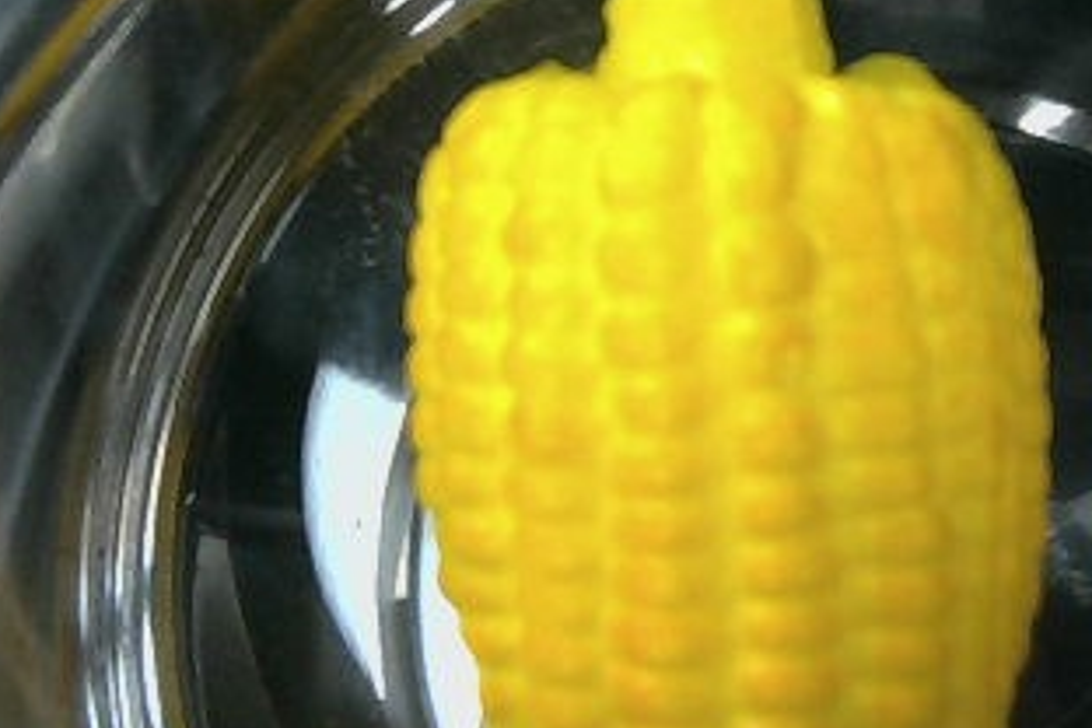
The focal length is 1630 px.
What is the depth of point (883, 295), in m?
0.12
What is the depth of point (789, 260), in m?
0.12
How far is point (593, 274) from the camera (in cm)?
12.2
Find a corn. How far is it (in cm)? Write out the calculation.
Location: (726, 299)
Edges: (420, 483), (1046, 461)
Size in the image = √((1046 - 420)² + (483 - 461)²) = 626 px
Real size ≈ 5.0 cm
Depth = focal length · real size / size in the image = 1630 · 5.0 / 626 = 13.0 cm
